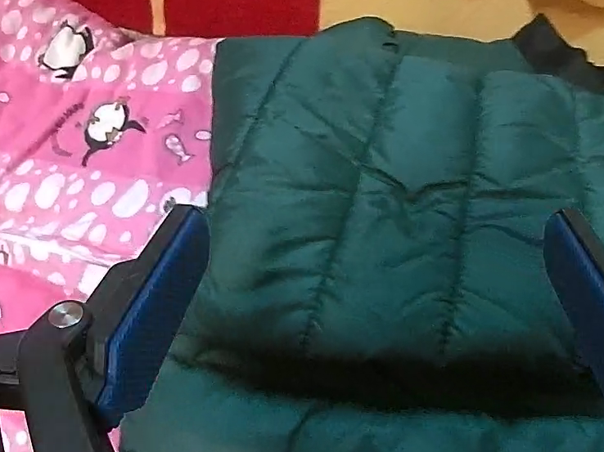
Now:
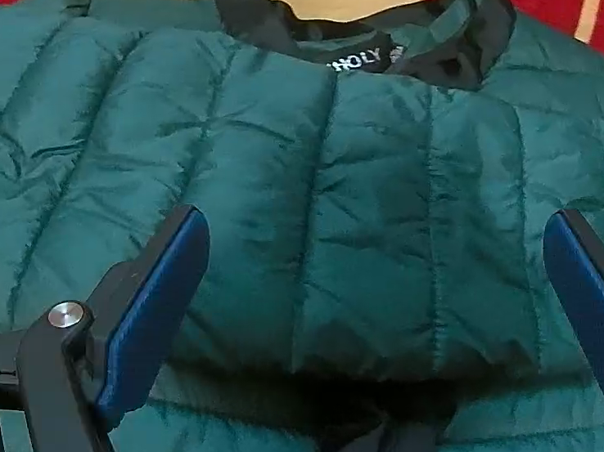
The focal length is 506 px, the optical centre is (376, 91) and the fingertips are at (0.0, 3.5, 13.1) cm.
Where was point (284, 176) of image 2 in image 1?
out of view
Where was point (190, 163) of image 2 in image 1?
[579, 194]
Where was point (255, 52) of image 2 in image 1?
[590, 95]
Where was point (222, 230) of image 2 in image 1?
out of view
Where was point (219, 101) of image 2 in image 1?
[581, 139]
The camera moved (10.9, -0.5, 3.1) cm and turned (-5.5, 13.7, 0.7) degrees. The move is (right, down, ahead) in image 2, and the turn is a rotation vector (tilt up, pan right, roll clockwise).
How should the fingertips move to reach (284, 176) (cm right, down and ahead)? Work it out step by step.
Same point in image 1: out of view, so can't triangulate
Estimated depth ≈ 19.2 cm
Right of the camera = (x − centre x) × depth ÷ focal length = (284 − 376) × 19.2 ÷ 506 = -3.5 cm
Down from the camera = (y − centre y) × depth ÷ focal length = (176 − 91) × 19.2 ÷ 506 = 3.2 cm
Offset = (right, down, depth) − fingertips = (-3.5, 3.2, 19.2) − (0.0, 3.5, 13.1) = (-3.5, -0.3, 6.1) cm
Between the fingers? no
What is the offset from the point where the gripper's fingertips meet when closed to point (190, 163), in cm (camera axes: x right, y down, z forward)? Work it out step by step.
Same point in image 1: (579, 194)
Lens distortion: too large to triangulate
Estimated depth ≈ 18.7 cm
Right of the camera ≈ -7.3 cm
Down from the camera ≈ 2.8 cm
Offset = (right, down, depth) − fingertips = (-7.3, 2.8, 18.7) − (0.0, 3.5, 13.1) = (-7.3, -0.7, 5.6) cm
Between the fingers? no
